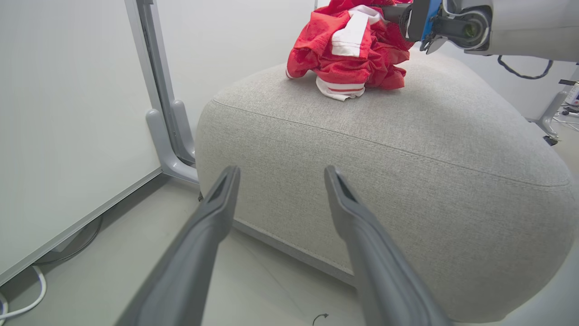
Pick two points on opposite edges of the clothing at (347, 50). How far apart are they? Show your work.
Actual size ≈ 17.4 cm
Edges: (291, 50), (407, 50)
Size in pixels = 407 - 291 = 116 px
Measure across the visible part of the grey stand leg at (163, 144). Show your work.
Actual size ≈ 19.5 cm
Edges: (146, 117), (185, 180)
Size in pixels = sqrt((185 - 146)^2 + (180 - 117)^2) = 74 px
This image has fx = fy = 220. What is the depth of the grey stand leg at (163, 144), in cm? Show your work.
Depth = focal length * actual size / size in pixels = 220 * 19.5 / 74 = 58.0 cm
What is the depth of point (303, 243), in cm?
37.4
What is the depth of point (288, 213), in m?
0.35
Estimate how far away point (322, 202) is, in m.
0.31
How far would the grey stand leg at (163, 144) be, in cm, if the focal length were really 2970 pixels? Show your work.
Depth = focal length * actual size / size in pixels = 2970 * 19.5 / 74 = 782.6 cm
